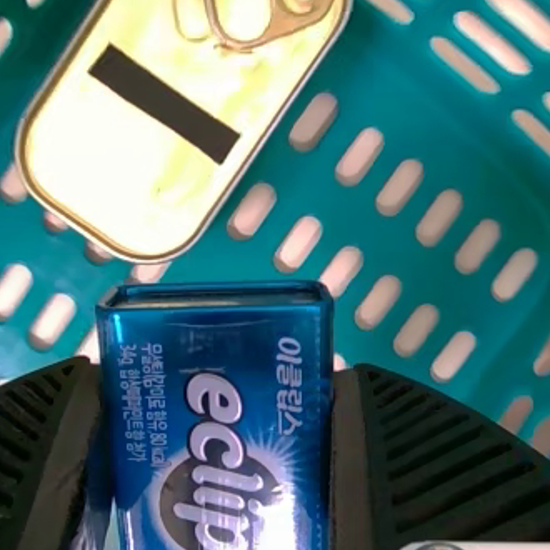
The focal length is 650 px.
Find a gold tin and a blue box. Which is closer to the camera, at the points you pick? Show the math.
Gold tin: at (185, 89), depth ≈ 17.3 cm
Blue box: at (217, 517), depth ≈ 11.5 cm
Depths: 11.5 < 17.3
Answer: blue box
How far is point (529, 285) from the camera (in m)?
0.239
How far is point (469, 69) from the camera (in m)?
0.196
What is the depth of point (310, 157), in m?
0.226
